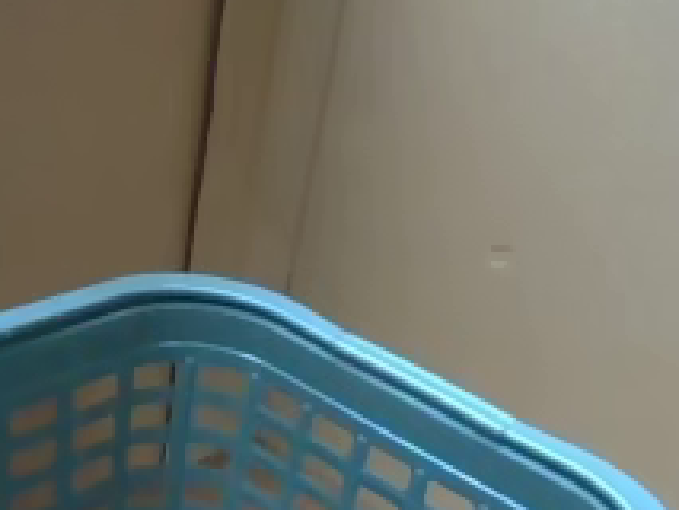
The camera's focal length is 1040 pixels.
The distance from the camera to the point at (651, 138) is 64.7 centimeters.
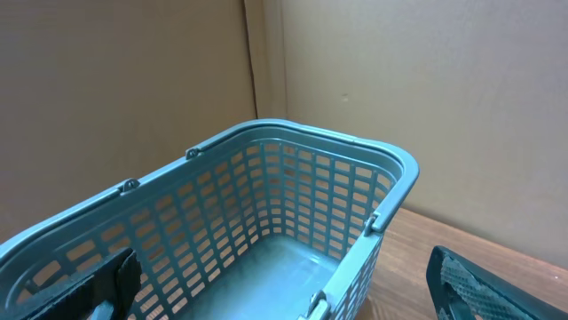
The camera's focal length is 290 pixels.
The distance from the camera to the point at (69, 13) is 42.0 centimeters.
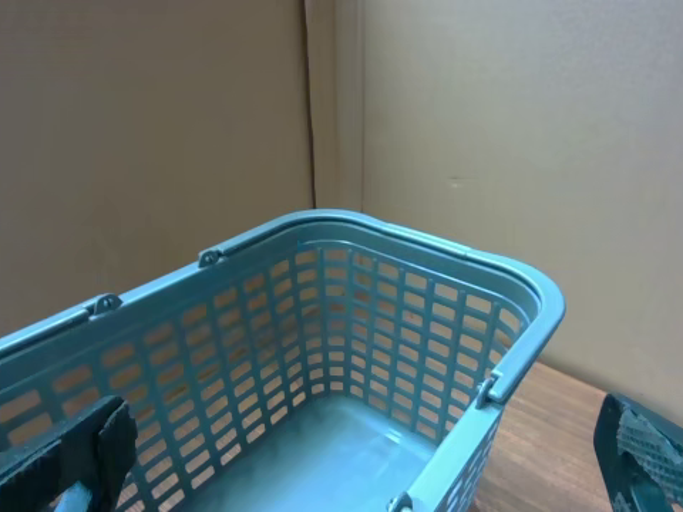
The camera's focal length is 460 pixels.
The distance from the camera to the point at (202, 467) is 48.3 centimeters.
